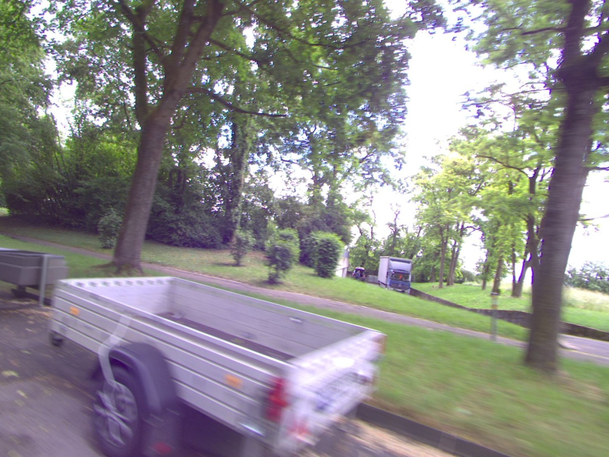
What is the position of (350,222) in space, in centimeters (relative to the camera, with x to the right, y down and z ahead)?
(313, -35, 2582)

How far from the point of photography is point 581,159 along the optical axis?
490 centimetres

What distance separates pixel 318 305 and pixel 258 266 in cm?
790

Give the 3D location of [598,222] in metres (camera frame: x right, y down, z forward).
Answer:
(19.19, -0.36, 24.91)

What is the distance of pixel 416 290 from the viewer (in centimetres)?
4219

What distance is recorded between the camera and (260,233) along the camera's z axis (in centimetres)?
2235

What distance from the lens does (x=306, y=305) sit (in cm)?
864

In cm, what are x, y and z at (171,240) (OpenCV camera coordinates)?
(-724, 63, 2028)

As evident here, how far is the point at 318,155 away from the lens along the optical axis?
10824 millimetres

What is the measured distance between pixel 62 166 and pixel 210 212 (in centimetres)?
923

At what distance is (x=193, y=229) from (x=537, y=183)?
19.3 meters

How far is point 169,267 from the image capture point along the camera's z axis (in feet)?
46.4

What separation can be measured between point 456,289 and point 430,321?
29.3 meters

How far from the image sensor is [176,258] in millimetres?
16161

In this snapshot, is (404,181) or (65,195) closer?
(65,195)

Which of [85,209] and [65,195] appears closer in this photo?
[85,209]

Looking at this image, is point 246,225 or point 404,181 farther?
point 404,181

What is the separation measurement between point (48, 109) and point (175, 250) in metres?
11.1

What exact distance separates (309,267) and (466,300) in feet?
49.5

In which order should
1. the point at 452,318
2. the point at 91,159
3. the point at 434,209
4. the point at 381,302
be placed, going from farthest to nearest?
1. the point at 434,209
2. the point at 91,159
3. the point at 381,302
4. the point at 452,318

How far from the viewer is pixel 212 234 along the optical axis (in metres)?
20.2

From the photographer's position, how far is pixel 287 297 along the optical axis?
10.4m

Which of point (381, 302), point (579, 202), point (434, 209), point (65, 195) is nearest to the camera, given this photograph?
point (579, 202)
